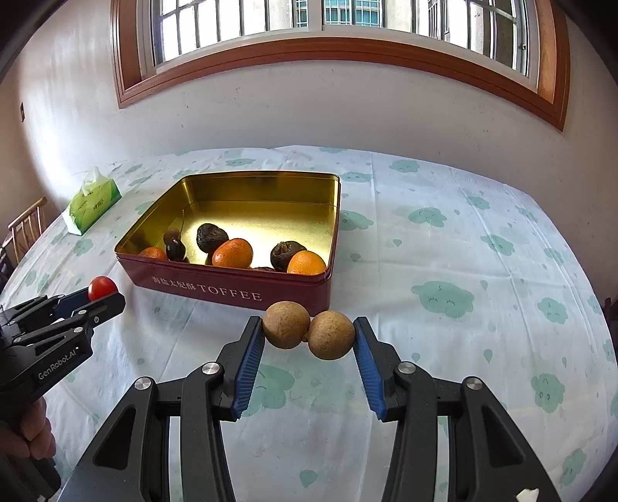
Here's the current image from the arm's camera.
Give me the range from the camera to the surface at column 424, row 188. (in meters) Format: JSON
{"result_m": 0.367}
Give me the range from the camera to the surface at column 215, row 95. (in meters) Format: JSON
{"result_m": 0.542}
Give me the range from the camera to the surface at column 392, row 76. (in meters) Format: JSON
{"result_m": 0.423}
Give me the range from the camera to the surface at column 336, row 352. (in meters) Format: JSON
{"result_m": 0.103}
